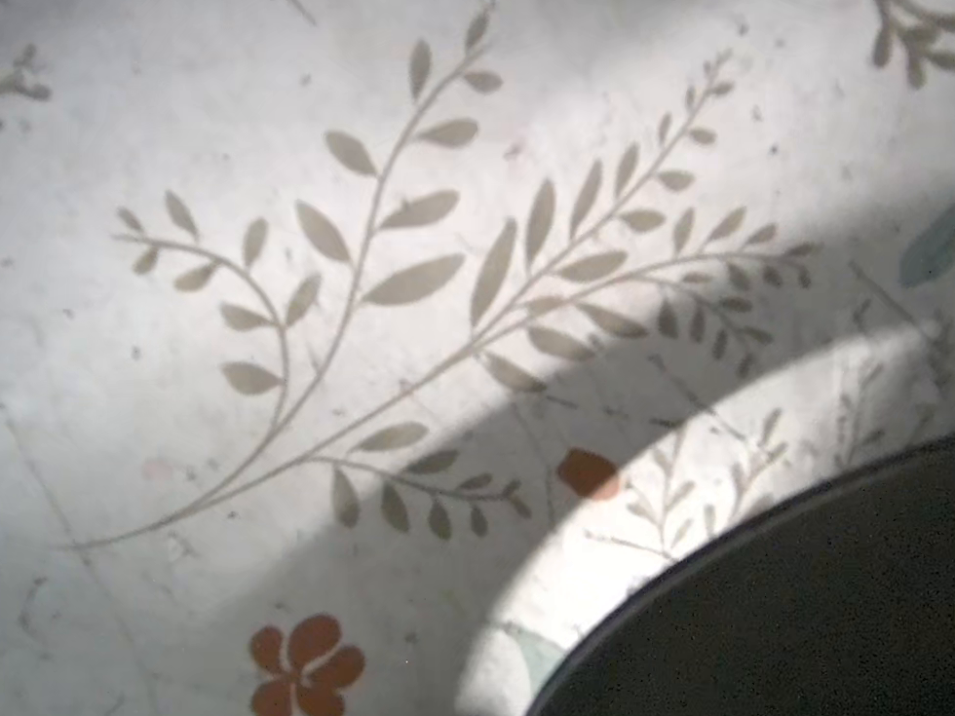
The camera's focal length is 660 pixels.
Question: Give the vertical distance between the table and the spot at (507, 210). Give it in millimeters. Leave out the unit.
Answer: 0

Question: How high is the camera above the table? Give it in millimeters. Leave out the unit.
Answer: 87

